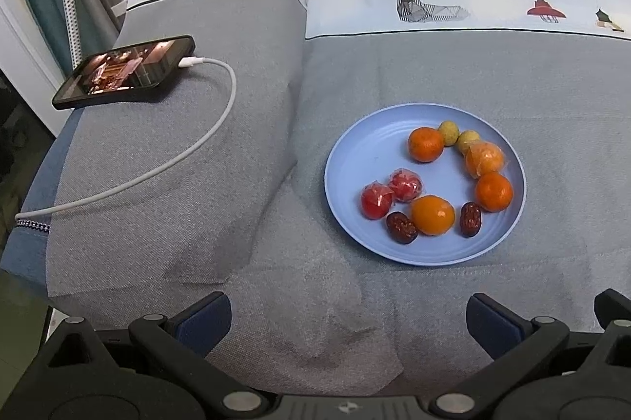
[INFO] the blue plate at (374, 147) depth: 39.3 centimeters
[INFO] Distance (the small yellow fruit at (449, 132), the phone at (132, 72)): 32.4 centimeters
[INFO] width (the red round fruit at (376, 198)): 3.0 centimeters
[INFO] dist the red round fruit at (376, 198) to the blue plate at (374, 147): 8.0 centimeters
